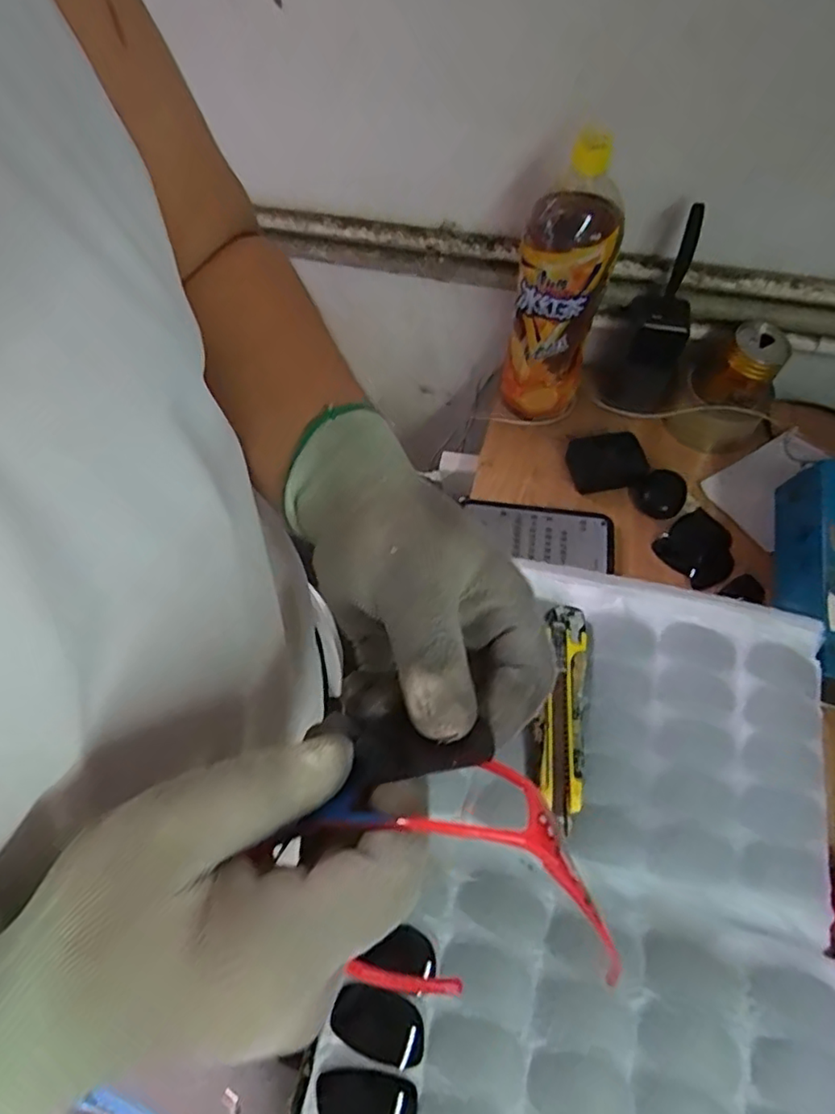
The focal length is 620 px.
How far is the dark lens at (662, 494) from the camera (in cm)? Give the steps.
Opposite edges: (629, 494), (687, 494)
Physical span ≈ 6.2 cm
Span in the image = 687 − 629 = 58 px
Depth = focal length × physical span / span in the image = 620 × 6.2 / 58 = 66.3 cm
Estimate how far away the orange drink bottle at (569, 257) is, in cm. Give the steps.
Opposite edges: (604, 132), (518, 419)
Physical span ≈ 29.8 cm
Span in the image = √((604 − 518)² + (419 − 132)²) = 300 px
Depth = focal length × physical span / span in the image = 620 × 29.8 / 300 = 61.6 cm
